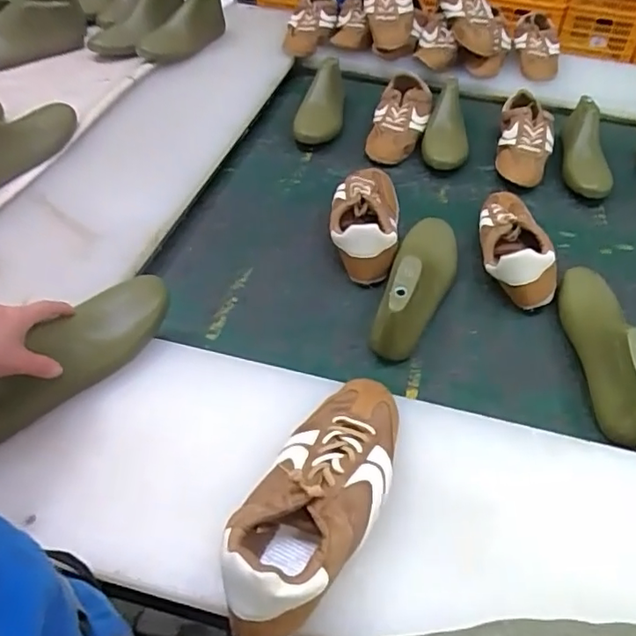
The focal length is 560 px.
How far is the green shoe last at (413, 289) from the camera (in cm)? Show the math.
Edges: (442, 219), (392, 361)
Actual size across the line of sight ≈ 20.4 cm
Apparent size = √((442 - 392)² + (361 - 219)²) = 151 px
Distance = focal length × actual size / apparent size = 560 × 20.4 / 151 = 75.7 cm
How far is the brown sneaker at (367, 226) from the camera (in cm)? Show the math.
Edges: (363, 168), (363, 285)
Actual size across the line of sight ≈ 17.8 cm
Apparent size = 285 - 168 = 117 px
Distance = focal length × actual size / apparent size = 560 × 17.8 / 117 = 85.2 cm
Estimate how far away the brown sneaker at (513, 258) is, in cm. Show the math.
Edges: (482, 205), (552, 300)
Actual size across the line of sight ≈ 18.1 cm
Apparent size = √((552 - 482)² + (300 - 205)²) = 118 px
Distance = focal length × actual size / apparent size = 560 × 18.1 / 118 = 85.9 cm
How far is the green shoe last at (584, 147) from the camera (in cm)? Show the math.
Edges: (582, 96), (602, 199)
Actual size across the line of sight ≈ 19.8 cm
Apparent size = √((602 - 582)² + (199 - 96)²) = 105 px
Distance = focal length × actual size / apparent size = 560 × 19.8 / 105 = 105.6 cm
